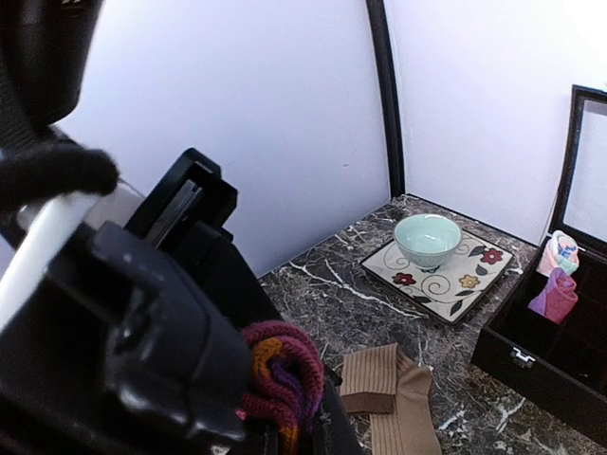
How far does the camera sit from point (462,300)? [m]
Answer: 0.446 metres
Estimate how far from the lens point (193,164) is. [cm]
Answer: 10.4 centimetres
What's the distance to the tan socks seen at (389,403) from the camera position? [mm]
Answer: 343 millimetres
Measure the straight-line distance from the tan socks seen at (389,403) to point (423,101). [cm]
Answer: 59.0 centimetres
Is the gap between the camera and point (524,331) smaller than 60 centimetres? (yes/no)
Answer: Yes
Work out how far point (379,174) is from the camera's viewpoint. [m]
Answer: 0.780 metres
